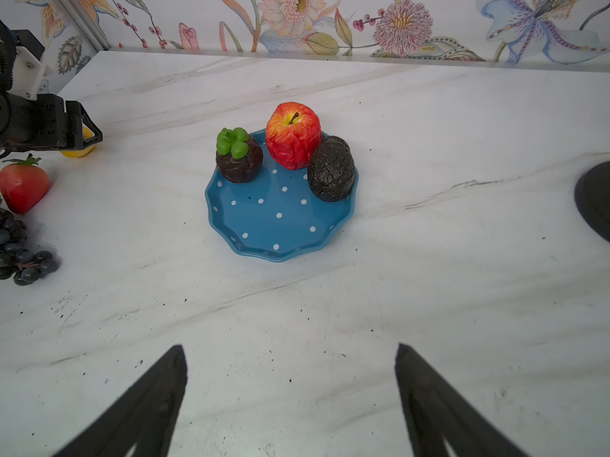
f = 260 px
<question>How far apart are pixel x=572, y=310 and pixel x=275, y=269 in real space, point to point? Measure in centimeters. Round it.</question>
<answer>Close to 29 centimeters.</answer>
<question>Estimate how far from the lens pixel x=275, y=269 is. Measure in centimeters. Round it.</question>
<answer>I'd say 30 centimeters.</answer>
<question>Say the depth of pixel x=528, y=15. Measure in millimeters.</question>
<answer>The depth is 379 millimeters.</answer>
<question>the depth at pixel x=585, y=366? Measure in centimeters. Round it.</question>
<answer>The camera is 24 centimeters from pixel x=585, y=366.</answer>
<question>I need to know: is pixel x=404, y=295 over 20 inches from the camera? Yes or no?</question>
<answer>No.</answer>
